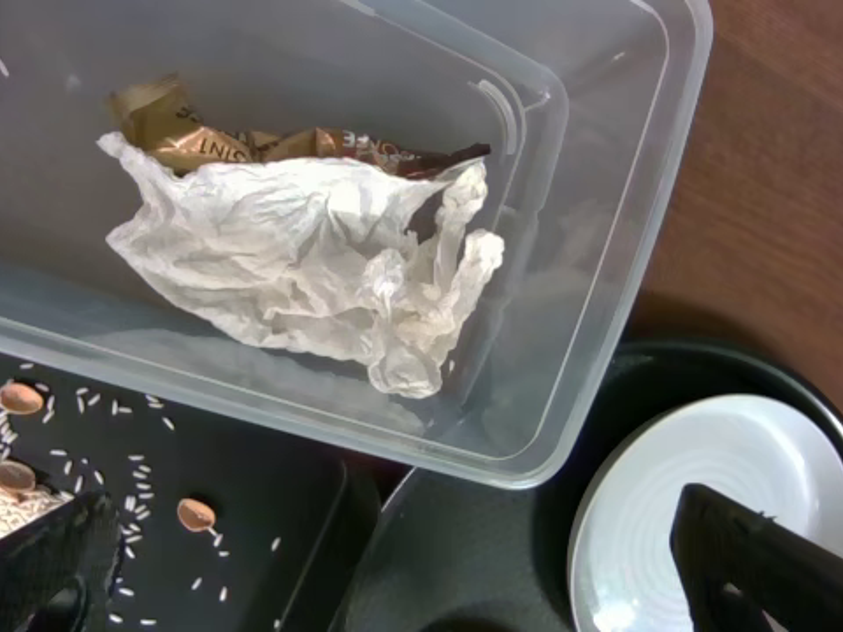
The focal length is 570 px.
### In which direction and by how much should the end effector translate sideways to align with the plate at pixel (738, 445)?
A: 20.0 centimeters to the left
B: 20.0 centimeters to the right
B

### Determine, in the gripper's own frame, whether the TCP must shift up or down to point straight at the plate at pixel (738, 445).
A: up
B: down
B

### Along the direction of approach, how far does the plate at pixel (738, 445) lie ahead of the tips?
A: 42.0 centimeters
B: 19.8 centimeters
B

